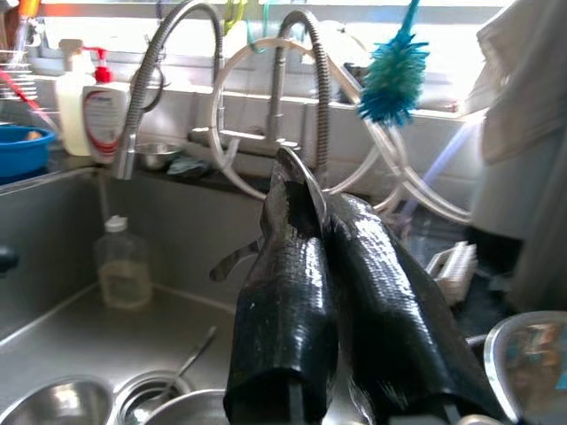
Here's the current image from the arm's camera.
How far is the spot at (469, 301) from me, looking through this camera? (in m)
around 0.290 metres
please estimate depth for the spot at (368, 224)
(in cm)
around 7.0 centimetres
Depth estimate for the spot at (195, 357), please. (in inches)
around 21.0 inches
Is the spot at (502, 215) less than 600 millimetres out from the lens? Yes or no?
yes
